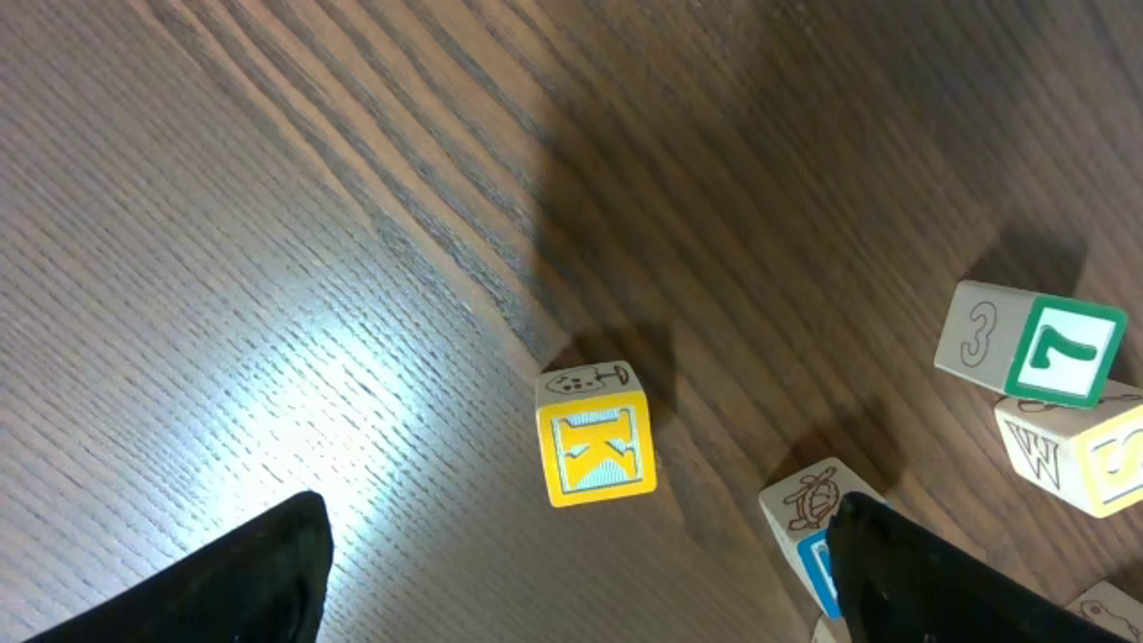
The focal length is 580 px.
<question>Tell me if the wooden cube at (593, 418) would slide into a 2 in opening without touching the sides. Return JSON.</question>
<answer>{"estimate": true}</answer>
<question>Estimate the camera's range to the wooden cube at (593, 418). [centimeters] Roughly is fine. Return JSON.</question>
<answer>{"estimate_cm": 15}</answer>
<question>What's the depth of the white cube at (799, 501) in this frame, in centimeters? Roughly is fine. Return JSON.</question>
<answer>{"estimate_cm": 18}</answer>
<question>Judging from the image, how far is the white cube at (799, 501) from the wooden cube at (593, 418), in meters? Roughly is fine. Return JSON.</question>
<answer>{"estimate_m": 0.08}</answer>
